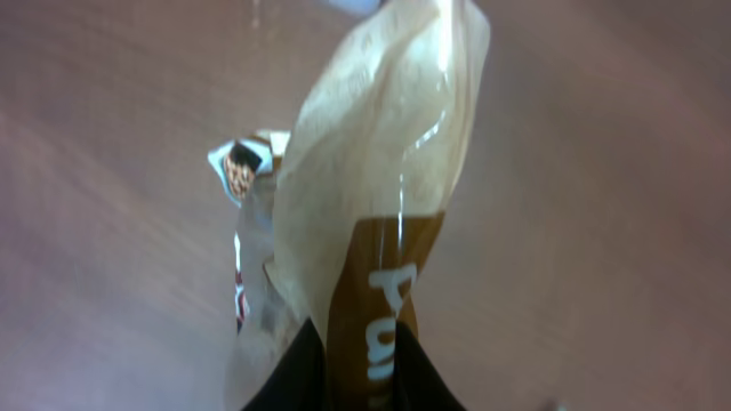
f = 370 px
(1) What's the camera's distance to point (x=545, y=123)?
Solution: 13.0 inches
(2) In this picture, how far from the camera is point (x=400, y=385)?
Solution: 2.6 inches
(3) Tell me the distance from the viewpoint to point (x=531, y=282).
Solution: 12.9 inches
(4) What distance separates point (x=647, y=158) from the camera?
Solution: 13.4 inches
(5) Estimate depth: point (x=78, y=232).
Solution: 11.3 inches
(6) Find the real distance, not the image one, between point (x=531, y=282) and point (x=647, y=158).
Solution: 6.3 inches
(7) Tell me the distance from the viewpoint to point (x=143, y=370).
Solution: 11.5 inches
